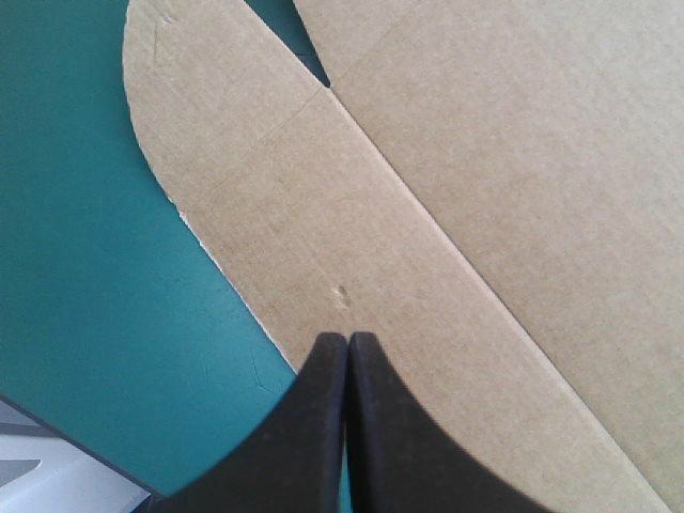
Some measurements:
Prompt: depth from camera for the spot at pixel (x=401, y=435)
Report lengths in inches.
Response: ~3 inches

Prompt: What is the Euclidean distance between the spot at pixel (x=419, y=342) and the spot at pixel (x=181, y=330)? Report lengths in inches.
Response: ~5 inches

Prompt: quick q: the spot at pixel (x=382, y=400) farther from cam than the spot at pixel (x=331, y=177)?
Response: no

